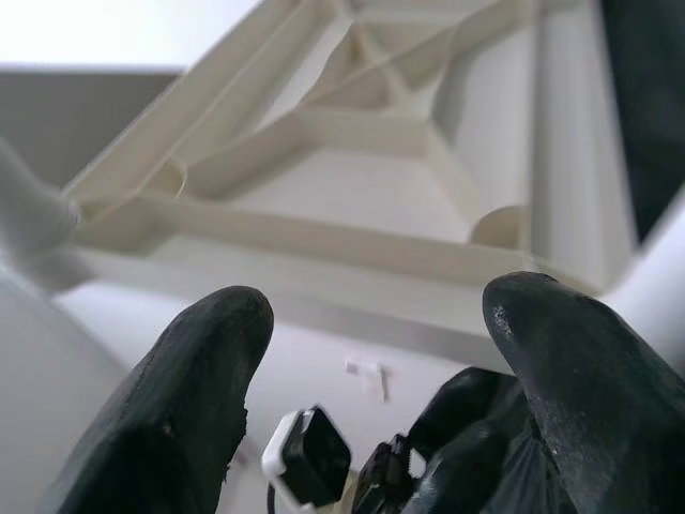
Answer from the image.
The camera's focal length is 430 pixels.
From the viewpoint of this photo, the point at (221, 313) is 3 inches away.
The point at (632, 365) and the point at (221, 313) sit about 3 inches from each other.
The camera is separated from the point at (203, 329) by 3 inches.
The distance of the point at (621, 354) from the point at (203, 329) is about 3 inches.
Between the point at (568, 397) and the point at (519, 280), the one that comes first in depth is the point at (568, 397).
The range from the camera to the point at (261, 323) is 4 inches.
